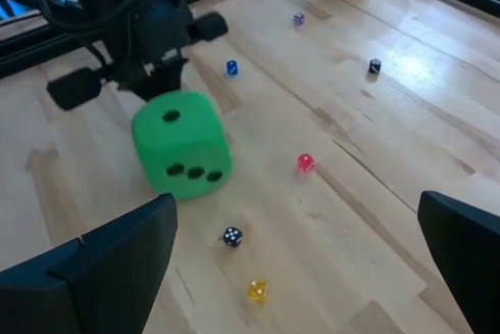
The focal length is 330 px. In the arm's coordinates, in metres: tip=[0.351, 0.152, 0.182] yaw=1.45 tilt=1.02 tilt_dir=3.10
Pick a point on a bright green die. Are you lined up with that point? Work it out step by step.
Bright green die: at (183, 151)
Where the gripper would land if lowered vertically: (322, 329)
Offset right in the image ≈ -0.107 m
Offset up in the image ≈ 0.127 m
Image right, in the arm's axes = (cos(yaw), sin(yaw)) = (cos(1.45), sin(1.45)) = (0.121, 0.993)
Image up, in the arm's axes = (-sin(yaw), cos(yaw)) = (-0.993, 0.121)
Move = offset right × image right + offset up × image up = -0.107 × (0.121, 0.993) + 0.127 × (-0.993, 0.121) = (-0.139, -0.091) m
Target = tip + move = (0.351, 0.152) + (-0.139, -0.091) = (0.212, 0.061) m
Distance to move = √((-0.139)² + (-0.091)²) = 0.166 m
Lined up (within 0.02 m)? 0.166 ≥ 0.02, so no
